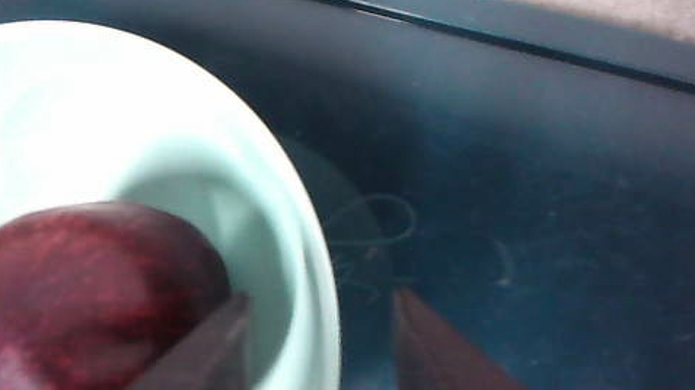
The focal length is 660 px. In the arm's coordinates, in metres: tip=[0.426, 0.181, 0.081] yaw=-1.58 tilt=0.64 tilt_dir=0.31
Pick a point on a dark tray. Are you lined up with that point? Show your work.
Dark tray: pixel (551, 172)
Where the gripper would land if it went straight down: (324, 312)
Gap right in the picture ~ 0.047 m
Gap up in the picture ~ 0.033 m
Picture right, in the arm's axes = (cos(yaw), sin(yaw)) = (cos(-1.58), sin(-1.58)) = (-0.009, -1.000)
Picture up, in the arm's axes = (-sin(yaw), cos(yaw)) = (1.000, -0.009)
Move = gap right * picture right + gap up * picture up = 0.047 * (-0.009, -1.000) + 0.033 * (1.000, -0.009) = (0.033, -0.047) m
New position = tip + move = (0.426, 0.181) + (0.033, -0.047) = (0.459, 0.134) m
Distance to move = sqrt(0.033**2 + (-0.047)**2) = 0.057 m
Lined up (within 0.02 m)? 0.057 >= 0.02, so no
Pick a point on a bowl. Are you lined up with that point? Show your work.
Bowl: pixel (5, 121)
Where the gripper would land if it went straight down: (324, 312)
Gap right in the picture ~ -0.075 m
Gap up in the picture ~ 0.042 m
Picture right, in the arm's axes = (cos(yaw), sin(yaw)) = (cos(-1.58), sin(-1.58)) = (-0.009, -1.000)
Picture up, in the arm's axes = (-sin(yaw), cos(yaw)) = (1.000, -0.009)
Move = gap right * picture right + gap up * picture up = -0.075 * (-0.009, -1.000) + 0.042 * (1.000, -0.009) = (0.043, 0.075) m
New position = tip + move = (0.426, 0.181) + (0.043, 0.075) = (0.469, 0.256) m
Distance to move = sqrt(0.043**2 + 0.075**2) = 0.086 m
Lined up (within 0.02 m)? 0.086 >= 0.02, so no
